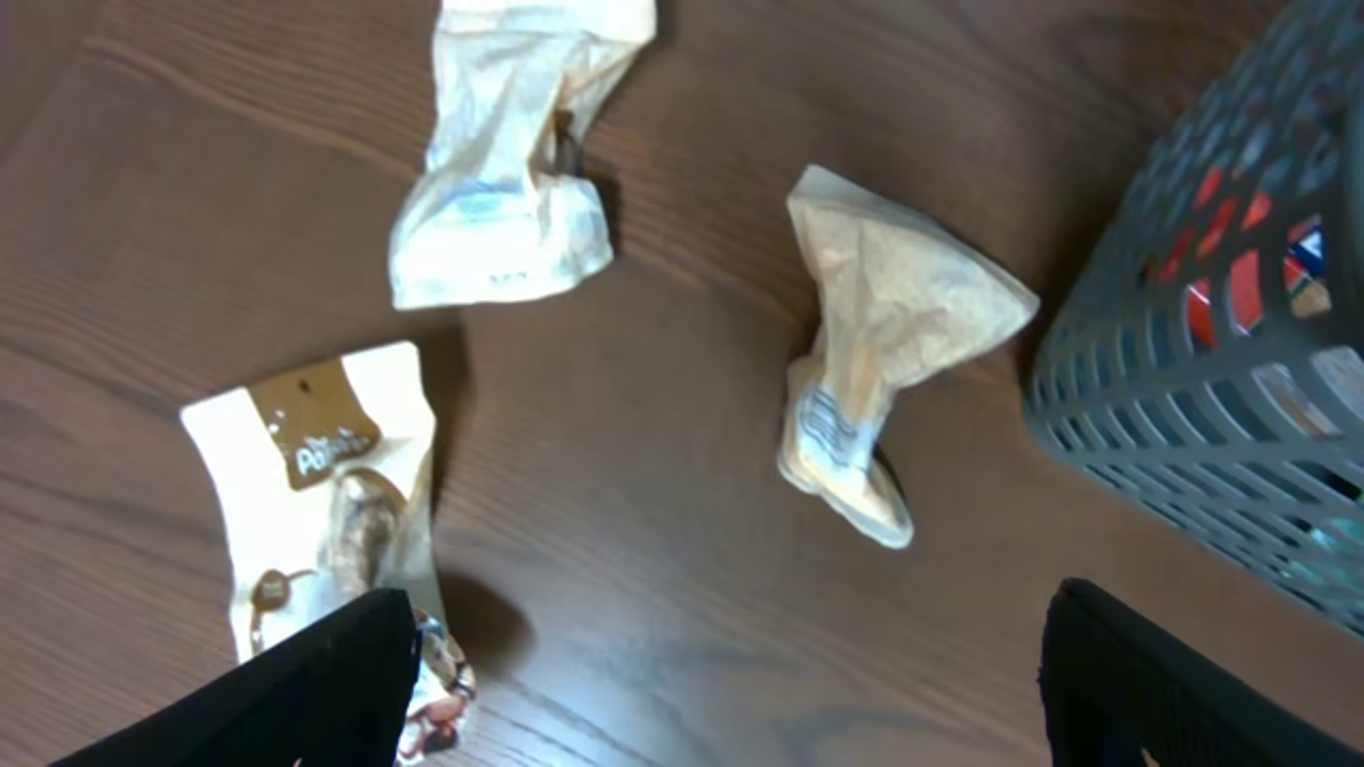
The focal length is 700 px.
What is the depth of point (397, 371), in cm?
36.1
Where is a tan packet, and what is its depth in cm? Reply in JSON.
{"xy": [310, 437], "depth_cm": 38.7}
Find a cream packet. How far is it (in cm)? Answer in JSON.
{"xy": [499, 231], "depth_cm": 37.4}
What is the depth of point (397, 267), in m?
0.41
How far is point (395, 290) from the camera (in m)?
0.41
